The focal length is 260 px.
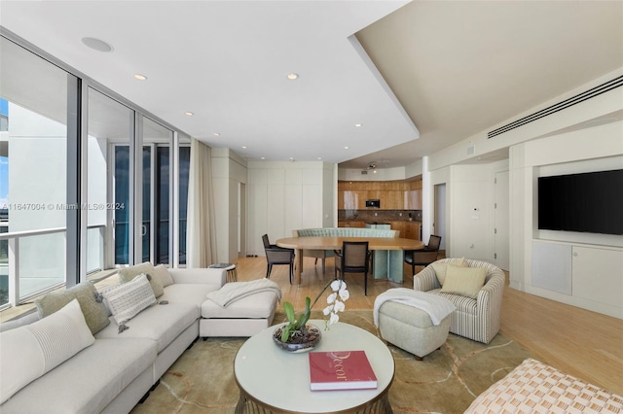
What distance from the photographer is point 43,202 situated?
2.51 m

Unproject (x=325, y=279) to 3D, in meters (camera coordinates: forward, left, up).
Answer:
(5.04, -0.28, -1.42)

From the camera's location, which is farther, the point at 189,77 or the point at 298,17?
the point at 189,77

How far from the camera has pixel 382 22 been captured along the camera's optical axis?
7.06ft

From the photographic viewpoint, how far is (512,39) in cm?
235

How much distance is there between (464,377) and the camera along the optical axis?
2.12 meters

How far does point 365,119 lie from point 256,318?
3.15 metres

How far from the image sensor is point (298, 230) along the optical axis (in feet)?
20.0

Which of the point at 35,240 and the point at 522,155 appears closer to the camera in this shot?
the point at 35,240

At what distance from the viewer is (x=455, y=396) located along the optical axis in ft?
6.26

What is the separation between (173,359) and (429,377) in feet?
7.19

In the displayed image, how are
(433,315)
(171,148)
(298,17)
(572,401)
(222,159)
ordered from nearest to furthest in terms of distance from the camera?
(572,401) < (298,17) < (433,315) < (171,148) < (222,159)

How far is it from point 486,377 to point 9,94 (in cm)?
477

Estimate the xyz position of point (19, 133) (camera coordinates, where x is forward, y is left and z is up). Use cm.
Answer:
(232, 264, 66)

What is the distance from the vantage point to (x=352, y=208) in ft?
32.3

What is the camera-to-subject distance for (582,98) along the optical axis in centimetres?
325

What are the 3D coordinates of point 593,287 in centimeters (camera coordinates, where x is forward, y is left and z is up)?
(352, -386, -110)

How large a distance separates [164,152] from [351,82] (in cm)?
368

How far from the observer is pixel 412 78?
3.09 m

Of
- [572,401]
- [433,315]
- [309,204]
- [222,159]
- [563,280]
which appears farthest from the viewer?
[309,204]

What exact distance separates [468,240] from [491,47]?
4.89 m

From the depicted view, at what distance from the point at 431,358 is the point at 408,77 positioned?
3.04m

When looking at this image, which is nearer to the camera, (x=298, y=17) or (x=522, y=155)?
(x=298, y=17)
